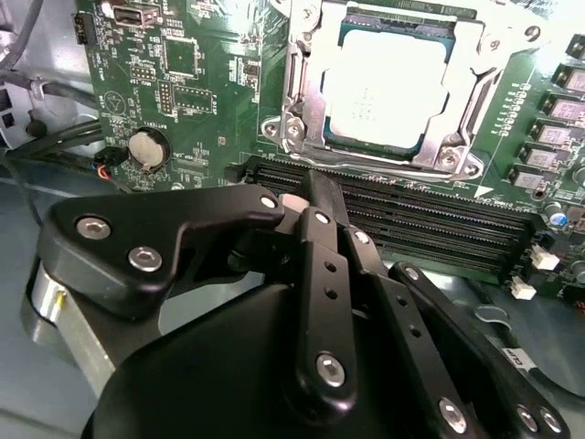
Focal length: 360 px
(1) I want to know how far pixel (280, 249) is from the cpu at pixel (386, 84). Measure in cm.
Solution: 8.2 cm
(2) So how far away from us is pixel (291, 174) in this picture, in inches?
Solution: 7.2 in
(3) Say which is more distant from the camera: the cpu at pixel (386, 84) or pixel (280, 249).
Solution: the cpu at pixel (386, 84)
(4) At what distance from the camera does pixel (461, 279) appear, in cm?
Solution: 20.0 cm
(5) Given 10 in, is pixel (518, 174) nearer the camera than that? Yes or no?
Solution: yes
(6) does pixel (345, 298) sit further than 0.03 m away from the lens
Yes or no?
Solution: yes
